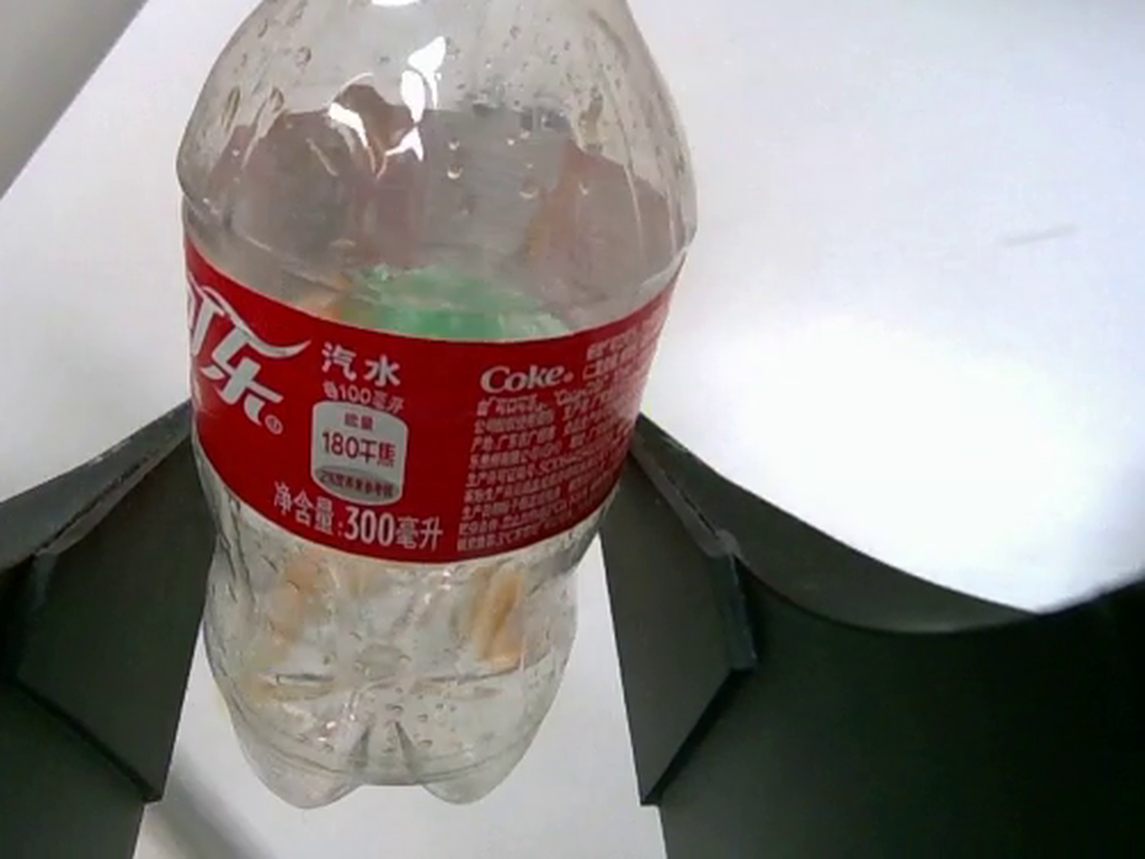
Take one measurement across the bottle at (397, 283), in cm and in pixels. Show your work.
Actual size ≈ 5.7 cm
Edge pixels: (190, 295), (676, 269)
Size in pixels = √((676 - 190)² + (295 - 269)²) = 487 px
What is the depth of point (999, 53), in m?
0.486
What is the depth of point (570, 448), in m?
0.106
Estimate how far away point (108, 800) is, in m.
0.099
